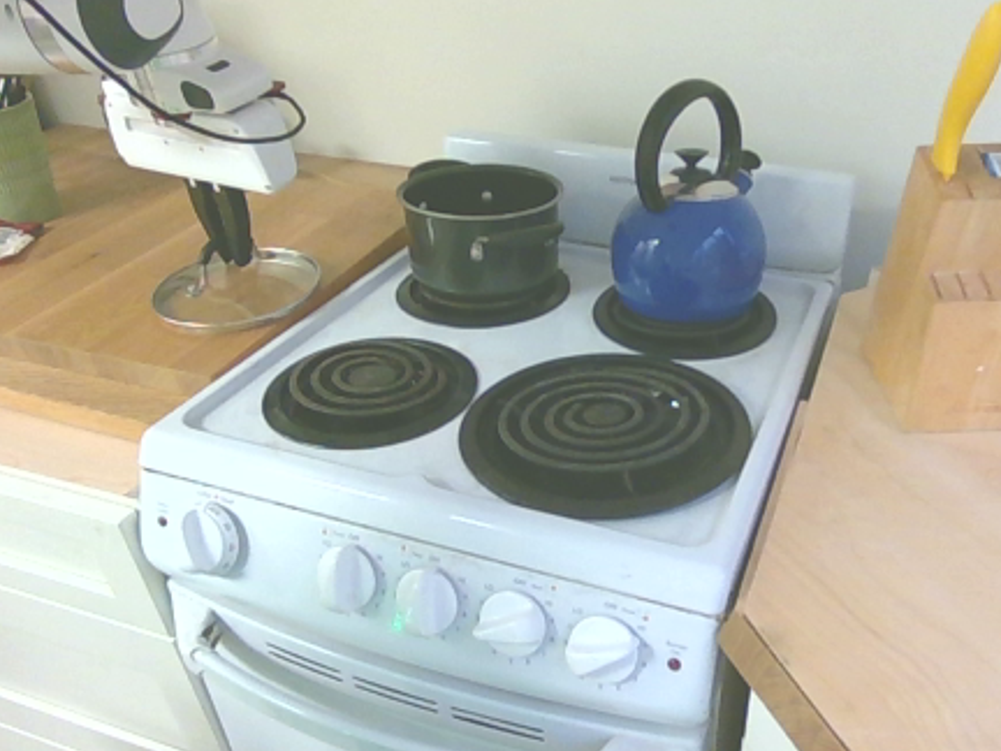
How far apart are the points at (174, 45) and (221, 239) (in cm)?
20.1
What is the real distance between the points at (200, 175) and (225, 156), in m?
0.049
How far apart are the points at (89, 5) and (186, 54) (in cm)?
12.2
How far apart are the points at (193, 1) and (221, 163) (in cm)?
13.4
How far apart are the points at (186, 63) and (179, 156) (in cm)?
10.2
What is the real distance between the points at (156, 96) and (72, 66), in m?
0.094
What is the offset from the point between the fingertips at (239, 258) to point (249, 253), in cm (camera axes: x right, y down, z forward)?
1.2, -0.4, -0.7
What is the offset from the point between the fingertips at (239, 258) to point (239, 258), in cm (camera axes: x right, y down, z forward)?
0.7, 0.3, -1.7
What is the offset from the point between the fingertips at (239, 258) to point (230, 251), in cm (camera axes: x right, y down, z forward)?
-0.1, -0.4, -2.0
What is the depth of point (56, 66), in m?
0.690
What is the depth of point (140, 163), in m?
0.881
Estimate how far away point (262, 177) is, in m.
0.810
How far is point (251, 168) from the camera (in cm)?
81.2
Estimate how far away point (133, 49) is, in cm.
68.7
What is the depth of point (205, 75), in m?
0.773
